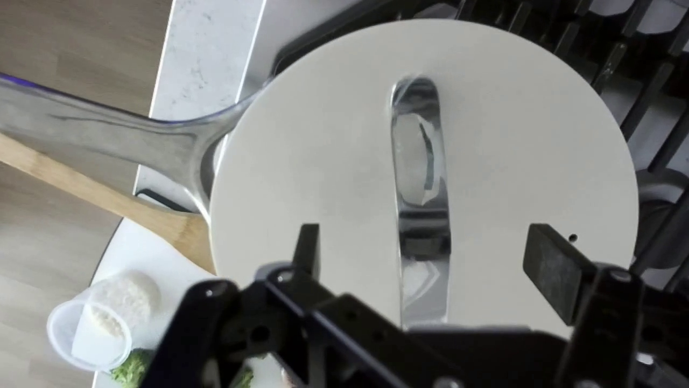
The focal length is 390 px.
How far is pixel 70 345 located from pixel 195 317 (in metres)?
0.36

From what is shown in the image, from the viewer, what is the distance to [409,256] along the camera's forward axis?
176mm

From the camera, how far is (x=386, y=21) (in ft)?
0.87

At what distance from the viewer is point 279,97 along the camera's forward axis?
6.75 inches

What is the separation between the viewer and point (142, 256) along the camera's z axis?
37.3cm

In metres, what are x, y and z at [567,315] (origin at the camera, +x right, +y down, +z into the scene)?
(0.073, 0.040, 0.132)

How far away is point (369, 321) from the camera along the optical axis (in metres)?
0.09

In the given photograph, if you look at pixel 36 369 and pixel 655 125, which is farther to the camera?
pixel 36 369

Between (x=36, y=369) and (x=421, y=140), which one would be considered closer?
(x=421, y=140)

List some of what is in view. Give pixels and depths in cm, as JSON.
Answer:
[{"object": "pale lid", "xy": [322, 156], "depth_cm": 17.9}, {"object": "arched shiny metal handle", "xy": [422, 216], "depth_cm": 16.8}]

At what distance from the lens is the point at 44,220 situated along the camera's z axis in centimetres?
145.0

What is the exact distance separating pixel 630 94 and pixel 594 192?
0.18 meters

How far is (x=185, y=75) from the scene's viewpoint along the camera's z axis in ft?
1.08

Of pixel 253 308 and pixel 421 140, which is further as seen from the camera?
pixel 421 140

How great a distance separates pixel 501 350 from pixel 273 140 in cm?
12.7

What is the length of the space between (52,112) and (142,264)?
0.746 ft

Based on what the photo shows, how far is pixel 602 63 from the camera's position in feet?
0.90

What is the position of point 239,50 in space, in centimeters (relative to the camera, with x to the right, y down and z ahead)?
(-8.7, -11.7, 32.0)
